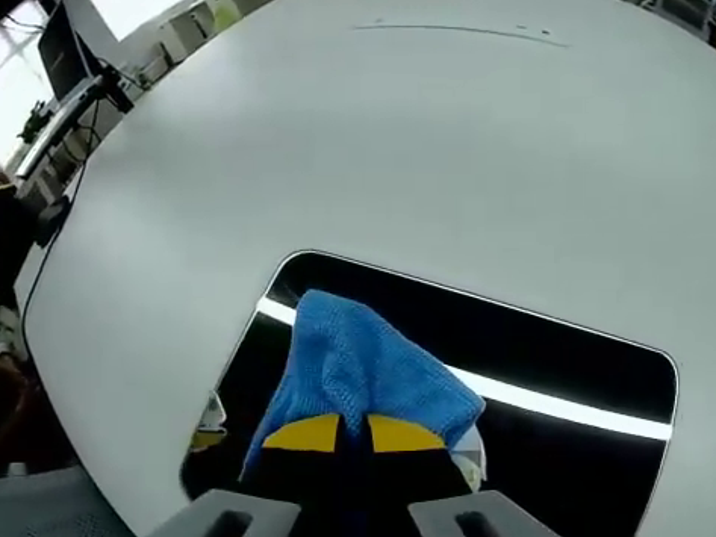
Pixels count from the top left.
the bench located at (439, 133) observed depth: 8 inches
camera range to the blue cloth located at (356, 368): 4 inches
the bench located at (439, 133)–the spot at (230, 335) distance: 8 inches
lens-to-spot at (424, 241) distance: 7 inches
sensor-to-spot at (259, 502) distance: 2 inches
